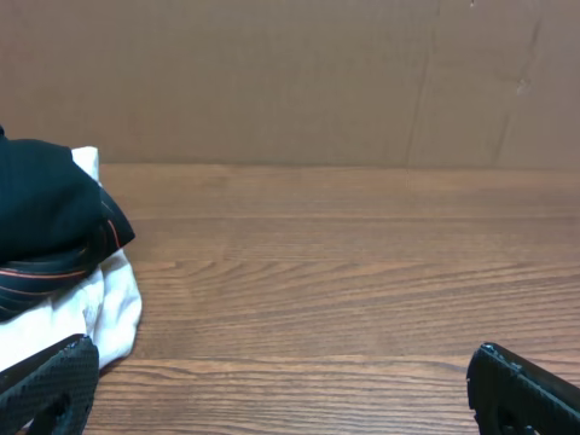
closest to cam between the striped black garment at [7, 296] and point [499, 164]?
the striped black garment at [7, 296]
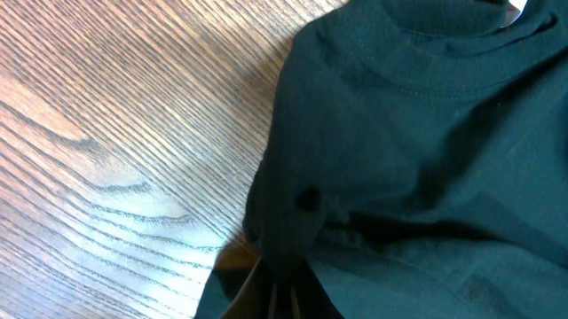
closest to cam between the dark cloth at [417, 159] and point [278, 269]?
point [278, 269]
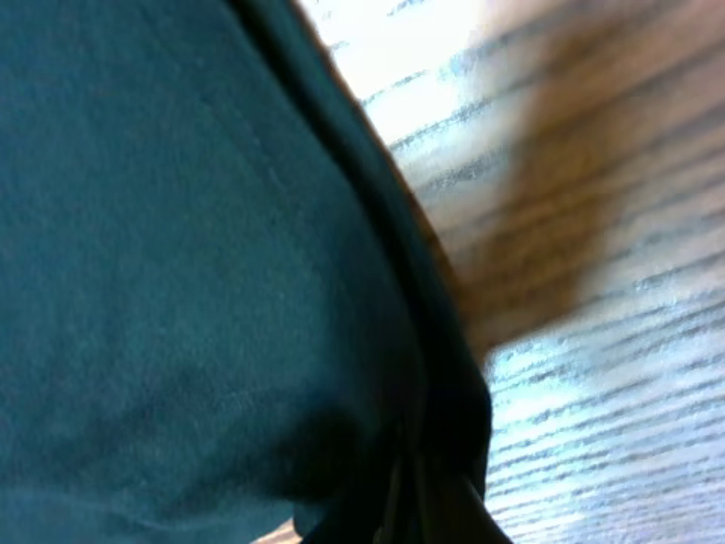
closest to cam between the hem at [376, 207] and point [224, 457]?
the hem at [376, 207]
